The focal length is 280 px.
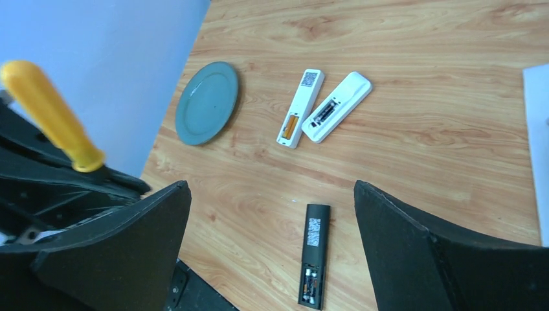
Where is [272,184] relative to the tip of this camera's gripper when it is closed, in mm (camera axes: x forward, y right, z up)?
(366, 8, -38)

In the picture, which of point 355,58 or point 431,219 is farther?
point 355,58

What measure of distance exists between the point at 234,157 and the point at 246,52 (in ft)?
0.863

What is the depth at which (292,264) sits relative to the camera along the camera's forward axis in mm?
448

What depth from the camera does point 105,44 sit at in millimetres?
711

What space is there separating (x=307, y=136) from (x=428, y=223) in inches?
16.56

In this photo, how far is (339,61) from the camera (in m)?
0.504

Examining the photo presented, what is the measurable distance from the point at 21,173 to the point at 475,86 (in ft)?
1.584

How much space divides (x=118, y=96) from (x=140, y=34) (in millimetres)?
182

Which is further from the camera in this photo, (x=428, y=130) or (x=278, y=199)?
(x=278, y=199)

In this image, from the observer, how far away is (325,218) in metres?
0.422

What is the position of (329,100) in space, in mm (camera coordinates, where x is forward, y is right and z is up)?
(475, 98, 91)

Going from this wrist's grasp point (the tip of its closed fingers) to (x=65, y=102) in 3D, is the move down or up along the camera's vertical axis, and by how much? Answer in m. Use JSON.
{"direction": "up", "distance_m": 0.047}

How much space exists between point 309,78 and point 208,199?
32.9 centimetres

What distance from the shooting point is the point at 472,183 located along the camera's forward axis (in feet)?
1.109

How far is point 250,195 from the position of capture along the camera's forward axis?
0.538 meters

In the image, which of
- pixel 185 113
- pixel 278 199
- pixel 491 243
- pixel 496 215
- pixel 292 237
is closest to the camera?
pixel 491 243

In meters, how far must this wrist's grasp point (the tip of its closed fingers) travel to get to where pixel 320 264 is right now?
0.306

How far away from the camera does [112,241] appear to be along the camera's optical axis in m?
0.075

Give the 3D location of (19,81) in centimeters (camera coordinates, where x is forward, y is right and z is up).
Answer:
(13.1, -12.0, 3.4)

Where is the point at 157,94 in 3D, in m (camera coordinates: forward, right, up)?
(0.834, -0.344, 0.180)

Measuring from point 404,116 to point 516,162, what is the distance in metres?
0.142

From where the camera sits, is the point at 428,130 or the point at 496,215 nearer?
the point at 496,215

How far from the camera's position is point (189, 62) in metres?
0.818

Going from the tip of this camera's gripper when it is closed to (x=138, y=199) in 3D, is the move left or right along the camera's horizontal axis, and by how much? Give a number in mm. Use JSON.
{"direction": "left", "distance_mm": 92}

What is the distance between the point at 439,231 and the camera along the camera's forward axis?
0.076 m

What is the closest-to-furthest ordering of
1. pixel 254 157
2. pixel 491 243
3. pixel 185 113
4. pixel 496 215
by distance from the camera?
pixel 491 243
pixel 496 215
pixel 254 157
pixel 185 113
